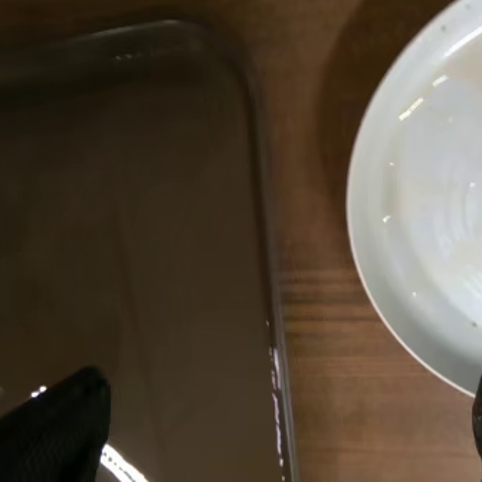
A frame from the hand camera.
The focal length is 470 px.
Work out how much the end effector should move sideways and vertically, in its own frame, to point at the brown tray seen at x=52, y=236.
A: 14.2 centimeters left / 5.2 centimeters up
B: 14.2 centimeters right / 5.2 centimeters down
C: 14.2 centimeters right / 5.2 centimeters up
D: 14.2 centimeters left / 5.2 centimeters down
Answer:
D
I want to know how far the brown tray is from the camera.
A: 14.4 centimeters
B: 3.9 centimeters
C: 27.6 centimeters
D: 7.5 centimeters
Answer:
C
